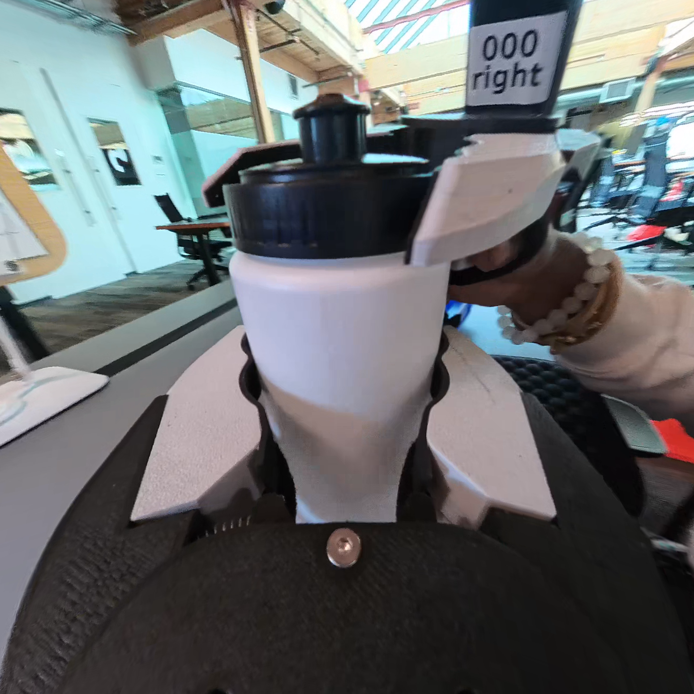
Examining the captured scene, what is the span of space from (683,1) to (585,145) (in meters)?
7.633

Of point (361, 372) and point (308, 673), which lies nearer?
point (308, 673)

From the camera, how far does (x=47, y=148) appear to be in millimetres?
3453

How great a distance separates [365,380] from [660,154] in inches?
152.51

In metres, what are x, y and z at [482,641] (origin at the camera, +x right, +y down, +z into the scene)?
(0.019, 0.040, 0.040)

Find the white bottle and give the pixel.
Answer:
[338,338]

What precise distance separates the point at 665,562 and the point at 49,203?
17.689 ft

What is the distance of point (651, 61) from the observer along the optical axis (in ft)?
15.049

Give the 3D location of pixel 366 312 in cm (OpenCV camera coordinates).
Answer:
(0.4, -0.7, 6.3)

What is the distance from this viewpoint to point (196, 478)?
0.064 meters

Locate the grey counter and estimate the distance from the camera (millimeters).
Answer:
(56,488), 250 millimeters

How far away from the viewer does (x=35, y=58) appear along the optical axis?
3283 mm

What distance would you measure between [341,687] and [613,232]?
4915 mm

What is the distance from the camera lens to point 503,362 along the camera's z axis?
0.314 meters

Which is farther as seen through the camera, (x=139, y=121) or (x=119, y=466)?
(x=139, y=121)

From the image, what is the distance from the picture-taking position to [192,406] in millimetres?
83

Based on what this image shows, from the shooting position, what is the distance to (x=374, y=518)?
105mm

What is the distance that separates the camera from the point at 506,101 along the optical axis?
14.7cm

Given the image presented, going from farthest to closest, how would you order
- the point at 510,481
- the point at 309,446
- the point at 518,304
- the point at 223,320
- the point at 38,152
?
1. the point at 38,152
2. the point at 223,320
3. the point at 518,304
4. the point at 309,446
5. the point at 510,481
